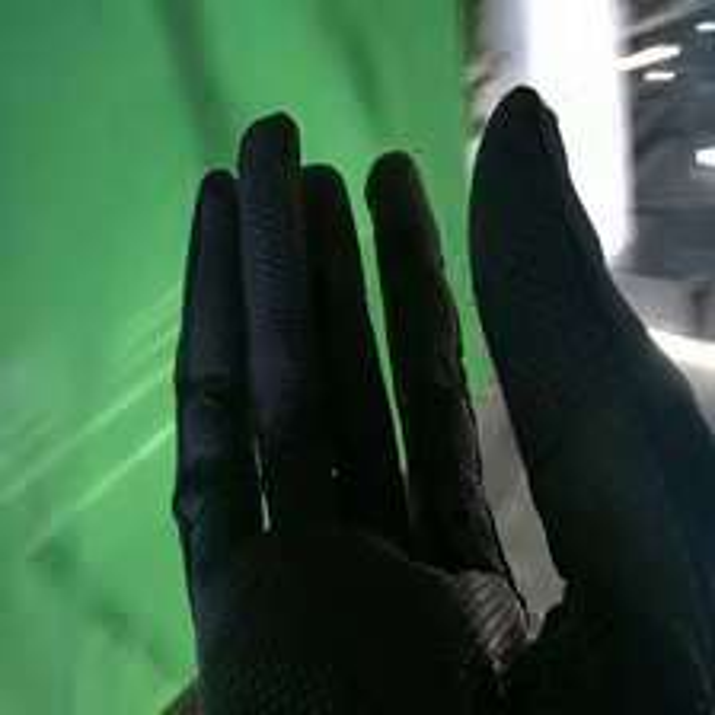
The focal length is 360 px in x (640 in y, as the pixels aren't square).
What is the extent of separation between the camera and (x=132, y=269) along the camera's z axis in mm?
1057

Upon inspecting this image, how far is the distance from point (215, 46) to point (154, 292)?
450mm

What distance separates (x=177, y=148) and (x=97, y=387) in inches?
18.14

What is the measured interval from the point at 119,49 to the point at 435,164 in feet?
3.280

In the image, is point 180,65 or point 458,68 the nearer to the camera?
point 180,65

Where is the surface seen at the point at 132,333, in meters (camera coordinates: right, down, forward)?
(-0.686, -0.036, 1.074)

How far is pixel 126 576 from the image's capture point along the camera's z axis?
1.135 meters

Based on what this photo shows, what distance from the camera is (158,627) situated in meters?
1.200

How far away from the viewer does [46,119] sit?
3.050ft

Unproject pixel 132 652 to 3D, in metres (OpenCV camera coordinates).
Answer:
(-0.746, 0.546, 1.165)

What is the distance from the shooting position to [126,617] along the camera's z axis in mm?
1145

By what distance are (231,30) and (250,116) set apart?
0.460ft

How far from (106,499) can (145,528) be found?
0.120m

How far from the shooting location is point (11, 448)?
969 millimetres

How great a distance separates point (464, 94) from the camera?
134.8 centimetres

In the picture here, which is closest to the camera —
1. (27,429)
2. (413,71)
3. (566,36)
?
(27,429)

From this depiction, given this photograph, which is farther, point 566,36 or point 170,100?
point 566,36

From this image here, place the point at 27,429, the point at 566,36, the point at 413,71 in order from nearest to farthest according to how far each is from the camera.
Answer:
1. the point at 27,429
2. the point at 413,71
3. the point at 566,36

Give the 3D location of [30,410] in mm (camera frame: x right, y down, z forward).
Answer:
(-907, 85, 980)

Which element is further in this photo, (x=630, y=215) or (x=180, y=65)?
(x=630, y=215)

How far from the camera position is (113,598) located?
3.678ft

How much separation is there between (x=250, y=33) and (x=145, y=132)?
34.5 centimetres

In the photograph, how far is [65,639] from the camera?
3.503 ft
